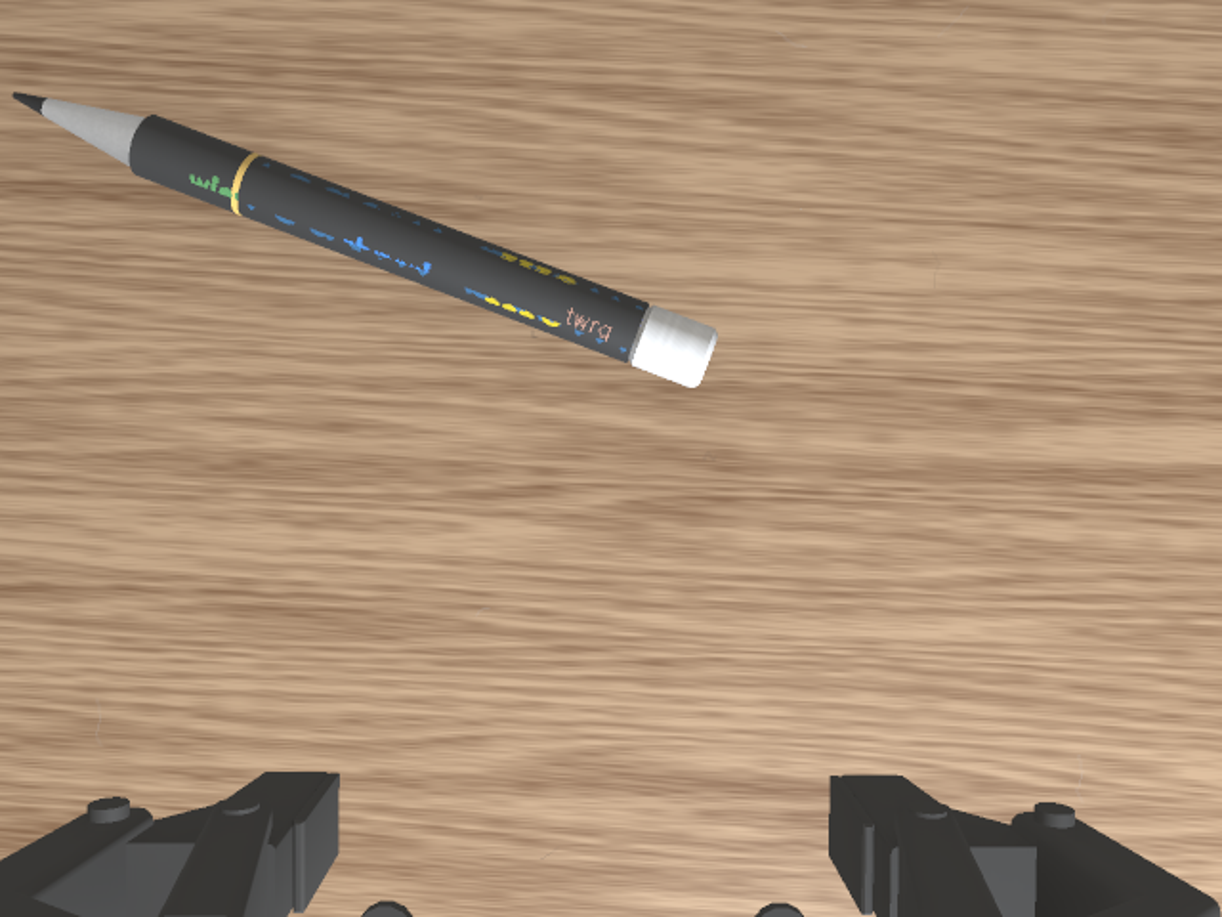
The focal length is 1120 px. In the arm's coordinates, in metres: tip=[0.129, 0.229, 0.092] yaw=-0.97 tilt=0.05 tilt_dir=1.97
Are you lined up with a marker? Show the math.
Marker: pixel (394, 239)
Going straight down, the gripper lands at: (602, 703)
Gap right in the picture ≈ -0.039 m
Gap up in the picture ≈ 0.088 m
Picture right, in the arm's axes = (cos(yaw), sin(yaw)) = (cos(-0.97), sin(-0.97)) = (0.565, -0.825)
Picture up, in the arm's axes = (-sin(yaw), cos(yaw)) = (0.825, 0.565)
Move = gap right × picture right + gap up × picture up = -0.039 × (0.565, -0.825) + 0.088 × (0.825, 0.565) = (0.051, 0.082) m
New position = tip + move = (0.129, 0.229) + (0.051, 0.082) = (0.180, 0.311) m
Length of the move = √(0.051² + 0.082²) = 0.097 m
Lined up (within 0.02 m)? 0.097 ≥ 0.02, so no
